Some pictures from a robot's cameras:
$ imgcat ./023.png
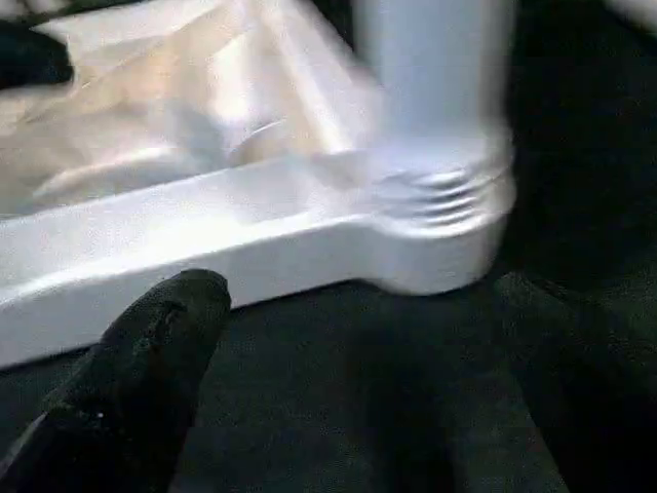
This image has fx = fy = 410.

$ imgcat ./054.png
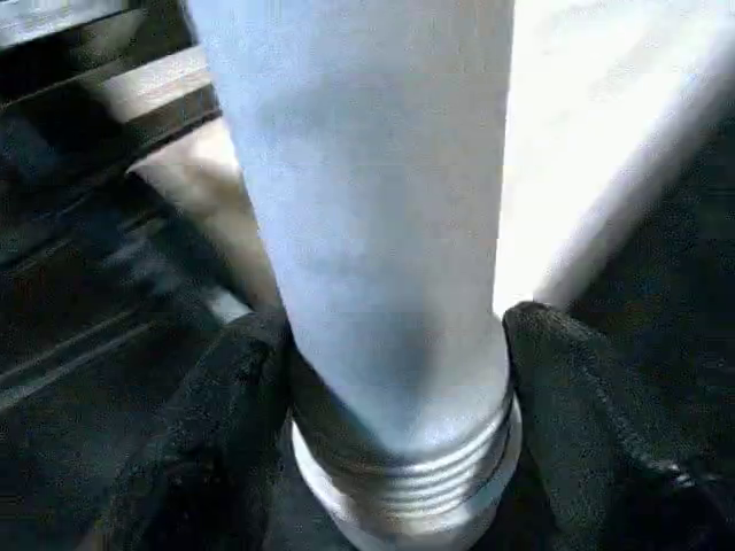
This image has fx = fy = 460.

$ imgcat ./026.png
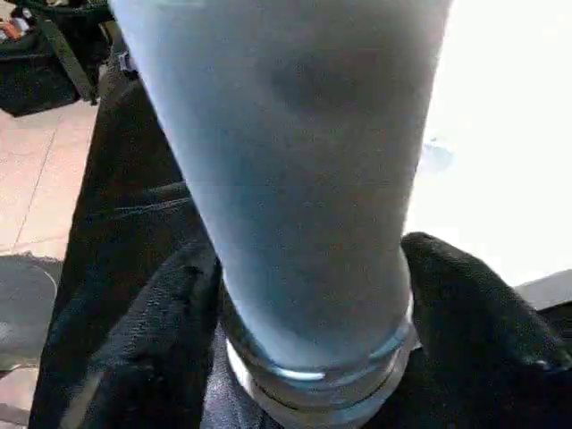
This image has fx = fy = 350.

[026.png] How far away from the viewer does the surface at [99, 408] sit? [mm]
53 millimetres
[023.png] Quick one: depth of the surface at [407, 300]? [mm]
247 millimetres
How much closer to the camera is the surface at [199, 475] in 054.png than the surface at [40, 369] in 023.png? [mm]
187 millimetres
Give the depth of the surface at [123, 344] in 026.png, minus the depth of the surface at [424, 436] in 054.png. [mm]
-20 millimetres
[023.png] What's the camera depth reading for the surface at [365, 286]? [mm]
257 millimetres
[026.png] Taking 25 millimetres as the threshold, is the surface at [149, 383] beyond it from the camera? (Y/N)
Y
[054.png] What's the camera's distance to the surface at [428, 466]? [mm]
84 millimetres
